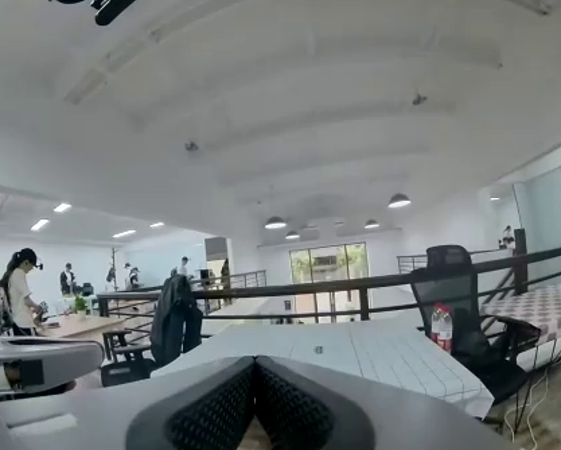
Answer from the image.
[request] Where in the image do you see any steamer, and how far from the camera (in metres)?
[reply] I can't spot any steamer.
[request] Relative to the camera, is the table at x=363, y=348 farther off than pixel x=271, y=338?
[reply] no
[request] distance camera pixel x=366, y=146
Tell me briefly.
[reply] Depth: 4.13 m.
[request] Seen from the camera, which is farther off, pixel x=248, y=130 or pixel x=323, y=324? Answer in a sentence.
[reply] Pixel x=248, y=130 is deeper.
